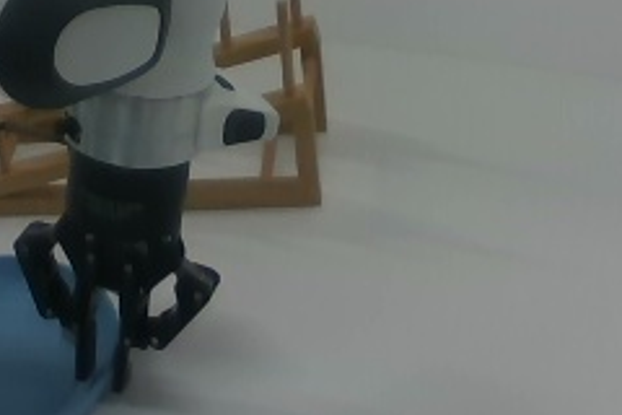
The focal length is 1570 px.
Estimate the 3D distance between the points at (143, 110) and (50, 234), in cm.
14.0
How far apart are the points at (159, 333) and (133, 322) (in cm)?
1.8
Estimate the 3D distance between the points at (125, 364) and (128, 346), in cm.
1.9
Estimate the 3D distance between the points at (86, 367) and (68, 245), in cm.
9.8
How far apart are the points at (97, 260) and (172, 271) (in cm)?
4.7
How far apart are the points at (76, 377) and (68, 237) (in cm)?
10.4
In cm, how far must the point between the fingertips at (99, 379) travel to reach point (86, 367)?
1.2
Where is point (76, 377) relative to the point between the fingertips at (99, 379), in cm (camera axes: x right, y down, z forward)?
-1.5, -0.3, -0.9
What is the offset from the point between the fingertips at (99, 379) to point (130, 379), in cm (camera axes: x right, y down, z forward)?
2.1, -0.3, -1.6
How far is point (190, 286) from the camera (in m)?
0.98
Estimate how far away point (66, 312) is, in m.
1.02
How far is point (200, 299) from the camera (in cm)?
97.5
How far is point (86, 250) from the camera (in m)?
0.98
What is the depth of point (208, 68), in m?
0.92
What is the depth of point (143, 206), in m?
0.94
